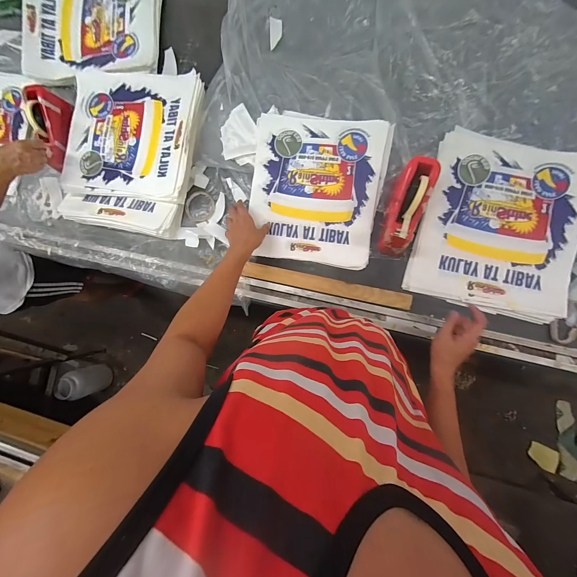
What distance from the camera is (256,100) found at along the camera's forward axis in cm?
70.3

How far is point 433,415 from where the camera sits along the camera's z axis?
50.8 cm

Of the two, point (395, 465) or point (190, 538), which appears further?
point (395, 465)

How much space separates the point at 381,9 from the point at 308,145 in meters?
0.403

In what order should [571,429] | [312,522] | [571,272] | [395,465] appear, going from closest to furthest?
1. [312,522]
2. [395,465]
3. [571,272]
4. [571,429]

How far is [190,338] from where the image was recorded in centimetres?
39.9

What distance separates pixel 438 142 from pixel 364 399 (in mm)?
679

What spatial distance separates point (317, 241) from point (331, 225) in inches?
2.14

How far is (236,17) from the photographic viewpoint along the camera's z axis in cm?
71.8

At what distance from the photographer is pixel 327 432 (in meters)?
0.194

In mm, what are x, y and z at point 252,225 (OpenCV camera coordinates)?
(-85, -147, 606)

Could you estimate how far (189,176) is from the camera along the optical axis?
2.363 feet

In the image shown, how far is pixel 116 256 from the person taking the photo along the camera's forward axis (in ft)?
2.418

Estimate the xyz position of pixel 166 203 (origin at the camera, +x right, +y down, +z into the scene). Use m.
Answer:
(-0.333, -0.231, 0.702)

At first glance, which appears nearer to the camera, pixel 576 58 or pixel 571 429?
pixel 576 58

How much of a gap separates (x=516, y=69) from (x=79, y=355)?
2409mm

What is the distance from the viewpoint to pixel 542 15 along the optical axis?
2.131ft

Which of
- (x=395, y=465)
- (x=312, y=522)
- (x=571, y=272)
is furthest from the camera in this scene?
(x=571, y=272)

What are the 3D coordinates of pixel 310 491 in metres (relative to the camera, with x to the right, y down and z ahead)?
(0.013, 0.119, 0.151)

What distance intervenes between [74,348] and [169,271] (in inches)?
58.78

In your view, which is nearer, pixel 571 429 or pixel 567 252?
pixel 567 252

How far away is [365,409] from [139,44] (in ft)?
3.554

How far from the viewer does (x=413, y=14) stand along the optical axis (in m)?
0.663
